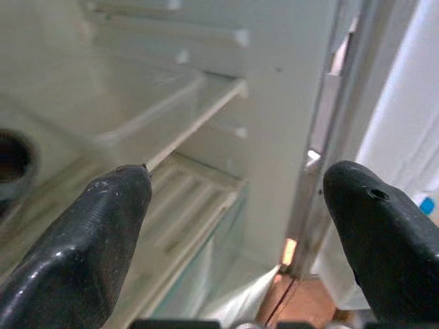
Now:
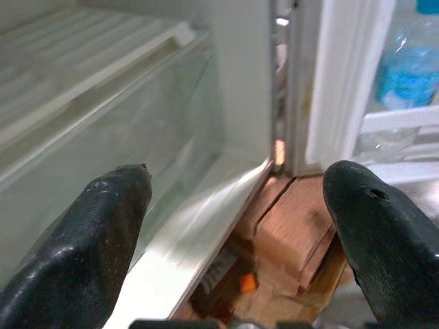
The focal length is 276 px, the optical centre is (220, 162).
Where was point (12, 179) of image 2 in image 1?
out of view
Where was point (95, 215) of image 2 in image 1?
on the gripper
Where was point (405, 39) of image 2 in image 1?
hidden
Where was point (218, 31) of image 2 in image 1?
[252, 191]
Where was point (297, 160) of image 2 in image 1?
[302, 269]
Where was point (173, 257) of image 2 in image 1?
out of view
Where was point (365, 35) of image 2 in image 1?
hidden
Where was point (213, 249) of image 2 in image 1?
out of view
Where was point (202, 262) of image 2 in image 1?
out of view
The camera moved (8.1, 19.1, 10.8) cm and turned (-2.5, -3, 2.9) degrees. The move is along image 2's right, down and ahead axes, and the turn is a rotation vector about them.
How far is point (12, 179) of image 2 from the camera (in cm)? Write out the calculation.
In image 1: out of view, so can't triangulate
Depth ~ 21.5 cm
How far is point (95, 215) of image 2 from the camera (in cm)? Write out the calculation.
In image 1: it moves with the camera, so can't triangulate
Depth ~ 6.4 cm
